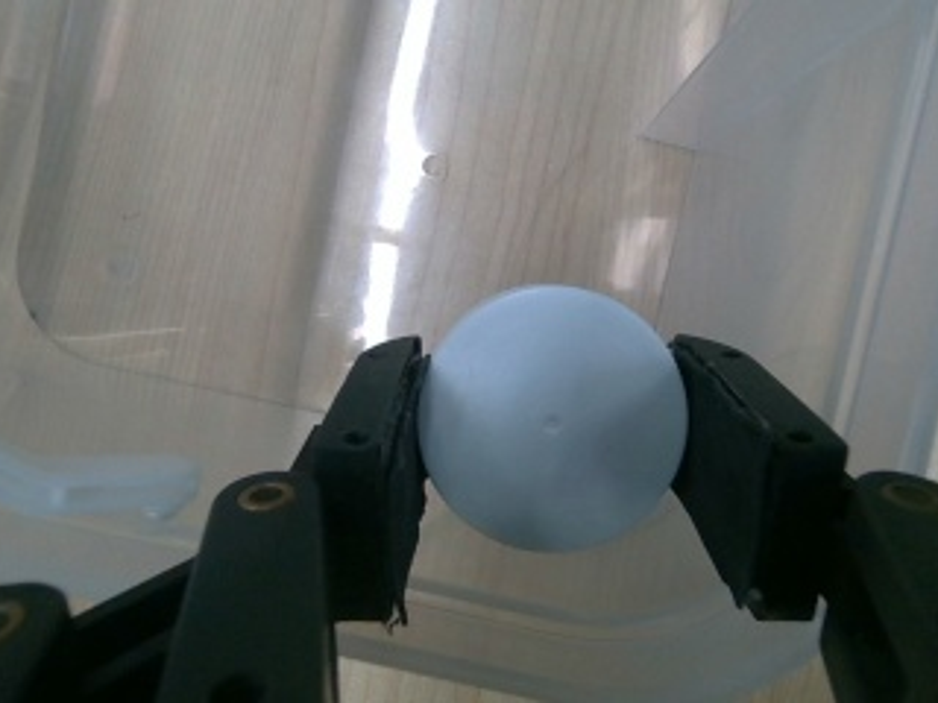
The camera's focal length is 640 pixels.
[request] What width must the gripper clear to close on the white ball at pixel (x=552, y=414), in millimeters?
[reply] 37 millimeters.
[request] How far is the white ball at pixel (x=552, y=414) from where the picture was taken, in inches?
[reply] 3.2 inches.
